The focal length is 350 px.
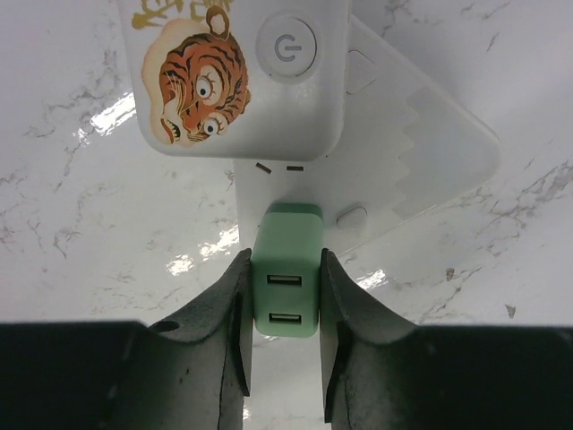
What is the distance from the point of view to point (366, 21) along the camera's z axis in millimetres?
164

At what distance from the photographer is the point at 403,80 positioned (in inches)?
5.30

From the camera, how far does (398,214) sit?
16.5 centimetres

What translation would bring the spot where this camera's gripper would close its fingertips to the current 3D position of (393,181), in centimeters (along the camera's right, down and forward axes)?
(4.7, -3.4, 0.7)

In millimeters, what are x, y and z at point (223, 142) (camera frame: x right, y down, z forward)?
(-21, -22, 106)

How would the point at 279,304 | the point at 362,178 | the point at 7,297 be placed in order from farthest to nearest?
1. the point at 7,297
2. the point at 362,178
3. the point at 279,304

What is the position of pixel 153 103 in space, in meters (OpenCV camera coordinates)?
(-0.040, -0.033, 0.101)

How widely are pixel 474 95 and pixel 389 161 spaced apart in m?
0.07

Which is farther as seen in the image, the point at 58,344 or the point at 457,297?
the point at 457,297

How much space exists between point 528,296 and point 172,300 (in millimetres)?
243

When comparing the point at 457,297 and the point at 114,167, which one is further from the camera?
the point at 457,297

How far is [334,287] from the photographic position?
0.10 metres

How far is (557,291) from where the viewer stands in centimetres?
24.4

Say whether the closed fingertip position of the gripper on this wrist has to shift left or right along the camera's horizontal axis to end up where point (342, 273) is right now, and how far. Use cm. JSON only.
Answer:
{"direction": "right", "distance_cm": 1.8}

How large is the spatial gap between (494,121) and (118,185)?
207mm

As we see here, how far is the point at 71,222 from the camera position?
0.646ft

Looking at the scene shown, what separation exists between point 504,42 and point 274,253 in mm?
156

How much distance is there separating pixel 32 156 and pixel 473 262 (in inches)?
10.39

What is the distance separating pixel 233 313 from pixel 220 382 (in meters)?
0.02

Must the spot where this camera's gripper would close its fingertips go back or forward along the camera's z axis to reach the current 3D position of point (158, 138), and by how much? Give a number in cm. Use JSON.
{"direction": "back", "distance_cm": 4.4}

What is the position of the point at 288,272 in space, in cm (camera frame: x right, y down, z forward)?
(-0.1, 2.0, 12.7)

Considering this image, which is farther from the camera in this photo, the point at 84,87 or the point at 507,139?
the point at 507,139

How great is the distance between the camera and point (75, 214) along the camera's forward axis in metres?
0.20

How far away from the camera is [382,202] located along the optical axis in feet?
0.53

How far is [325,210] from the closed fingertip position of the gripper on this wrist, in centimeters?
3.2

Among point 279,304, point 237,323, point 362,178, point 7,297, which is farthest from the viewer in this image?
point 7,297

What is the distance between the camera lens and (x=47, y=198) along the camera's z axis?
0.623ft
